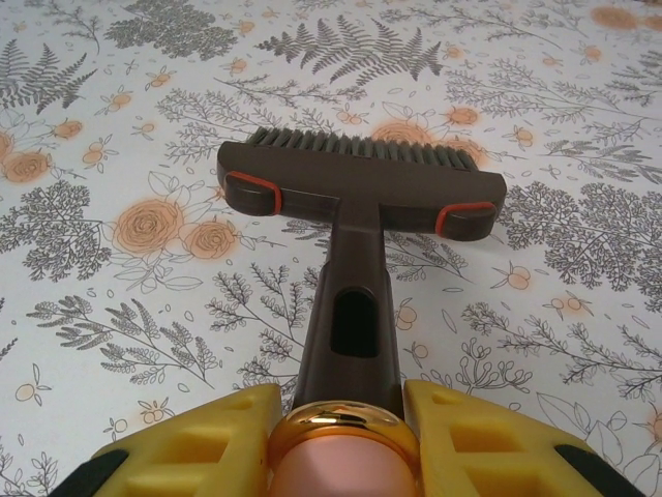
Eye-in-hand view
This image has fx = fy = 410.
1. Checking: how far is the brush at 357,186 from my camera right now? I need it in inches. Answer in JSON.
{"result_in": 6.8}
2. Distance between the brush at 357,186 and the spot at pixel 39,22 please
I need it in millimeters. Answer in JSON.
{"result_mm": 383}
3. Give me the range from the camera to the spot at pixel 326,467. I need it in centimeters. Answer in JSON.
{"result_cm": 6.8}
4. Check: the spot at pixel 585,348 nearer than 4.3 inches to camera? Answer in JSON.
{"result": false}
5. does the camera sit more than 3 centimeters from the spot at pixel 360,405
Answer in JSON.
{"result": true}
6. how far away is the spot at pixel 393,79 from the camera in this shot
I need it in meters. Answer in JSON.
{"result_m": 0.319}
